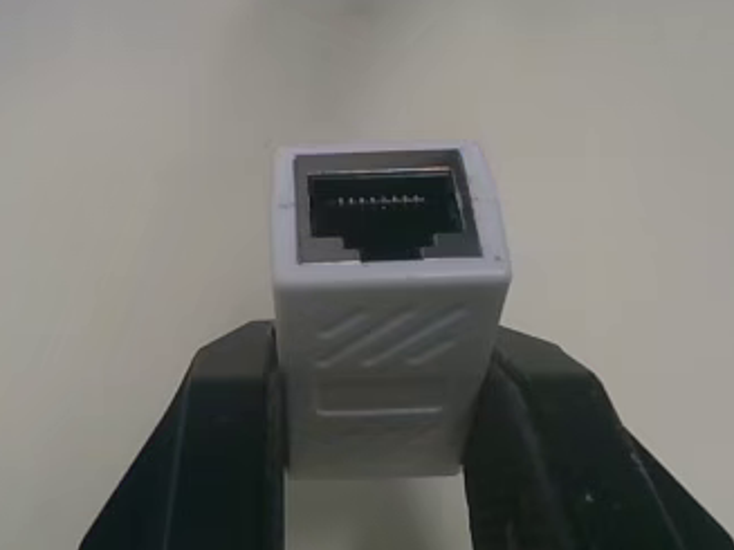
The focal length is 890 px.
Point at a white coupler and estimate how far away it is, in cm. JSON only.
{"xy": [384, 301], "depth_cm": 7.7}
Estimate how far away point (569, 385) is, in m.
0.079
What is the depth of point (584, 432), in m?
0.072
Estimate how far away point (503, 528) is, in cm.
7.7
